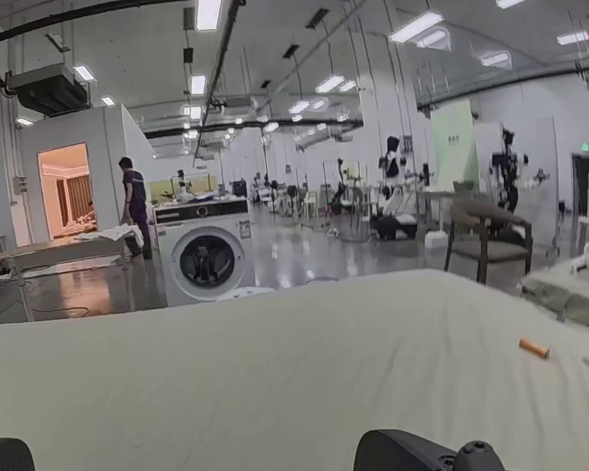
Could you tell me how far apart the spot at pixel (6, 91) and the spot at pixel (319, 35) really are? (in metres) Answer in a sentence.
Measured in 3D, the distance from the spot at pixel (6, 91) to the spot at pixel (319, 35) is 7.88 m.
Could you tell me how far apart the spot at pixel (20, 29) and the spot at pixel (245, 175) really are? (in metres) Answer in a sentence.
Measured in 3D, the distance from the spot at pixel (20, 29) to the spot at pixel (245, 175) is 5.92 m.
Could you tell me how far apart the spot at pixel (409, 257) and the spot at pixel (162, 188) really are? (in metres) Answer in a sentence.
Measured in 3D, the distance from the spot at pixel (409, 257) to the spot at pixel (162, 188) is 5.52 m.
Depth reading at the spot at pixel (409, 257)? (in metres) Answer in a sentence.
The estimated depth of the spot at pixel (409, 257) from the camera is 3.95 m.
